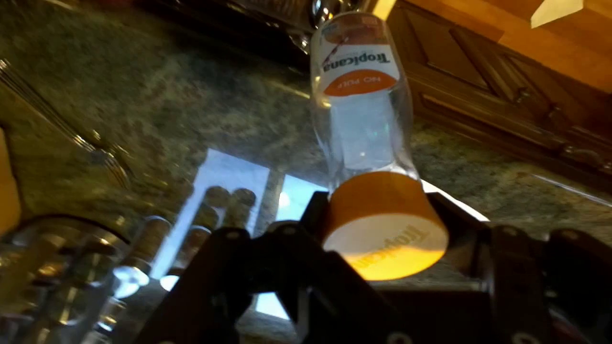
The scene depth at the cap at (383, 196) is 136 millimeters.
The camera is separated from the Tropicana bottle at (366, 124) by 164 millimeters.
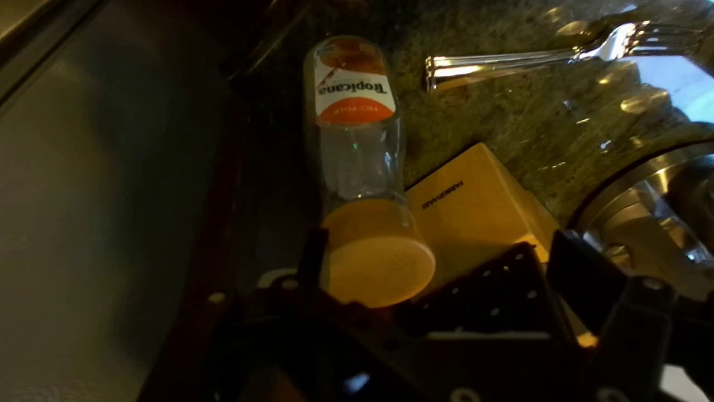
The scene depth at the bottle at (362, 162) is 205 millimeters.
The camera is separated from point (45, 190) by 204 millimeters.
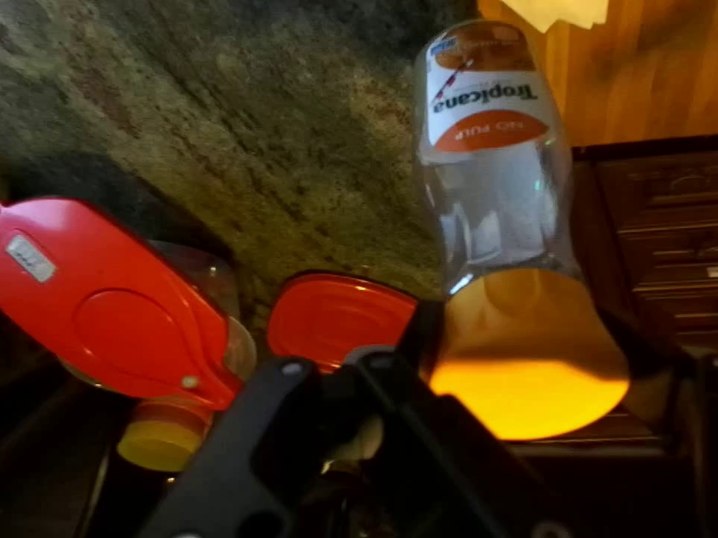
The scene depth at point (619, 177) is 1346 millimeters.
The camera is separated from the flat lid at (339, 317) by 567 millimeters.
